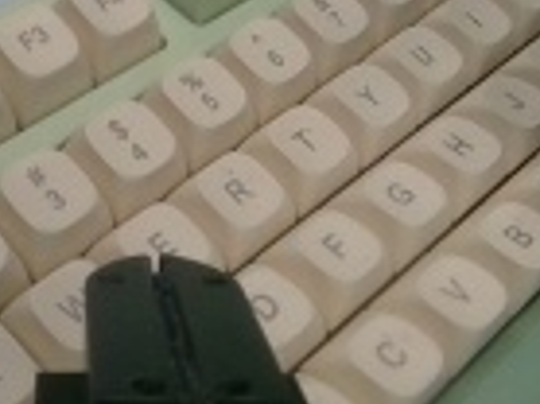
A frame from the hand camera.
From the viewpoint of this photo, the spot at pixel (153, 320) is three inches away.
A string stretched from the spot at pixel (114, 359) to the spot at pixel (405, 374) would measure three inches.
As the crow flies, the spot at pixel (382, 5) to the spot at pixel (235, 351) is five inches.
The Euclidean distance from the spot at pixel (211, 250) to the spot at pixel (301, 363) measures one inch.
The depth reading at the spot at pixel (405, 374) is five inches.
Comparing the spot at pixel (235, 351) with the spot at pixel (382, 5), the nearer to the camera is the spot at pixel (235, 351).
